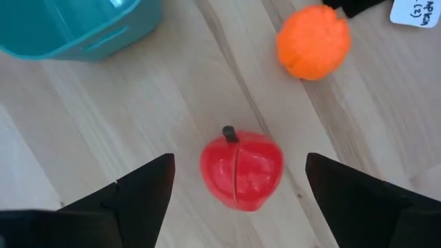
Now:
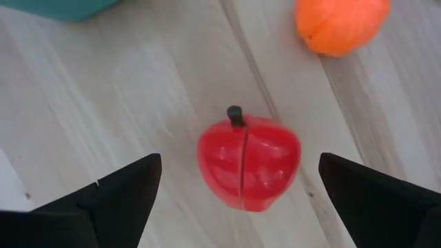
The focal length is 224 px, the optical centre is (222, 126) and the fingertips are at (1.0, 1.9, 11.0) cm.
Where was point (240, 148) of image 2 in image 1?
[234, 160]
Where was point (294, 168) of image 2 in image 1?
[279, 175]
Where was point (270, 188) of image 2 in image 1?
[260, 191]
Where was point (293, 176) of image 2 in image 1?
[278, 181]
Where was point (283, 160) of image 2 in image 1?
[269, 169]
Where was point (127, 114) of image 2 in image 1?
[141, 132]
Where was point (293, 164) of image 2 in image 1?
[278, 172]
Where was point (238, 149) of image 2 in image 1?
[233, 161]
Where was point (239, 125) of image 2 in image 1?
[233, 141]
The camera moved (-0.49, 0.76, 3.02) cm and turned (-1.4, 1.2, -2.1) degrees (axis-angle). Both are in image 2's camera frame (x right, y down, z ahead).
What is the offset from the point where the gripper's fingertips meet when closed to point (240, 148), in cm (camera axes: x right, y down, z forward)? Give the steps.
In image 1: (234, 160)
Lens distortion: small
Corrected for the turn = (234, 160) rotated by (1.4, -1.2, 2.1) degrees = (228, 155)
Disparity in x = 228 − 240 = -12 px
Pixels from centre = 228 − 222 = 6 px
Depth = (focal length × move right − pixels from centre × move ahead) / disparity = (224 × (-0.49) − 6 × 3.02) / (-12) = (-109.76 − 18.12) / (-12) = -127.88 / (-12) = 10.7 cm
Right of the camera = (x − centre x) × depth / focal length = (240 − 222) × 10.7 / 224 = 0.9 cm
Down from the camera = (y − centre y) × depth / focal length = (148 − 126) × 10.7 / 224 = 1.1 cm
From the fingertips = (right, down, depth) − fingertips = (0.9, 1.1, 10.7) − (1.0, 1.9, 11.0) = (-0.1, -0.8, -0.3) cm
Between the fingers? yes
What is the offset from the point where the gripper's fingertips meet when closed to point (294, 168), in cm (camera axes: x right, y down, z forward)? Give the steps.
In image 1: (279, 175)
Lens distortion: small
Corrected for the turn = (279, 175) rotated by (1.4, -1.2, 2.1) degrees = (272, 171)
Disparity in x = 272 − 294 = -22 px
Pixels from centre = 272 − 222 = 50 px
Depth = (focal length × move right − pixels from centre × move ahead) / disparity = (224 × (-0.49) − 50 × 3.02) / (-22) = (-109.76 − 151) / (-22) = -260.76 / (-22) = 11.9 cm
Right of the camera = (x − centre x) × depth / focal length = (294 − 222) × 11.9 / 224 = 3.8 cm
Down from the camera = (y − centre y) × depth / focal length = (168 − 126) × 11.9 / 224 = 2.2 cm
From the fingertips = (right, down, depth) − fingertips = (3.8, 2.2, 11.9) − (1.0, 1.9, 11.0) = (2.8, 0.3, 0.9) cm
Between the fingers? maybe
